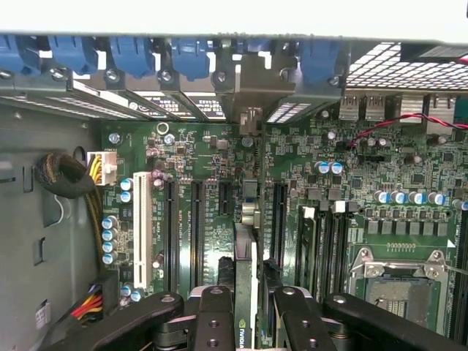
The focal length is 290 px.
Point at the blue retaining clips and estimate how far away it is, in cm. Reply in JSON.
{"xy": [194, 59], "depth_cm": 9.3}
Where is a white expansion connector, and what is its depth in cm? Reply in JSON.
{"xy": [140, 230], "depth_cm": 21.0}
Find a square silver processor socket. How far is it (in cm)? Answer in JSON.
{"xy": [398, 281], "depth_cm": 21.9}
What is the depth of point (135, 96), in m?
0.121
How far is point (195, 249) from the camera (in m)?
0.222
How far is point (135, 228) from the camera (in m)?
0.210
